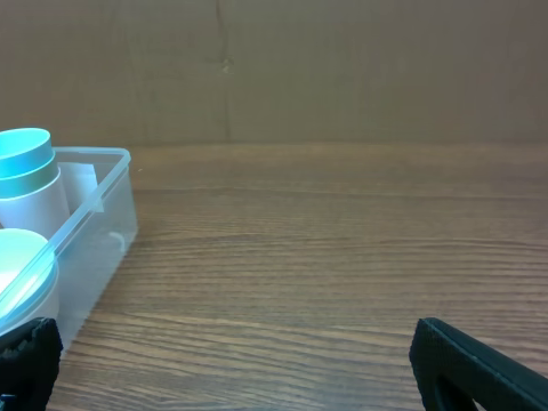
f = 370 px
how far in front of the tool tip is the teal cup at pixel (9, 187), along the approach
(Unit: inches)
The axial distance from the jaws to the teal cup at pixel (9, 187) is 9.7 inches.
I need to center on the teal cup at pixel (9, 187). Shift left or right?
For alignment with the teal cup at pixel (9, 187), the direction of travel is left.
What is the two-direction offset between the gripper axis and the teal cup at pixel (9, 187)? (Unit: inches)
The sideways and vertical offset from the gripper's axis to the teal cup at pixel (9, 187) is 8.2 inches left and 2.3 inches down.
